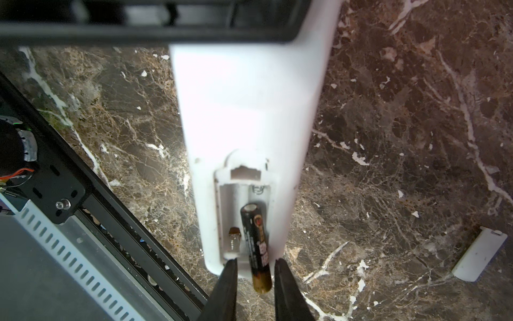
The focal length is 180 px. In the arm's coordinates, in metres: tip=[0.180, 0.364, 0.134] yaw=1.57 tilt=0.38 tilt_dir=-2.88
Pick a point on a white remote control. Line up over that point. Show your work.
White remote control: at (250, 111)
Spot straight below the gripper: (252, 269)
Error right in the image ≈ 0.002 m
Error up in the image ≈ 0.070 m
Image right, in the arm's axes = (cos(yaw), sin(yaw)) = (cos(1.57), sin(1.57)) = (0.001, 1.000)
Image up, in the arm's axes = (-sin(yaw), cos(yaw)) = (-1.000, 0.001)
Move = error right × image right + error up × image up = 0.002 × (0.001, 1.000) + 0.070 × (-1.000, 0.001) = (-0.070, 0.002) m
Target = tip + move = (0.180, 0.364) + (-0.070, 0.002) = (0.110, 0.366) m
Distance to move = √((-0.070)² + 0.002²) = 0.070 m
Lined up already (within 0.02 m)? 0.070 ≥ 0.02, so no
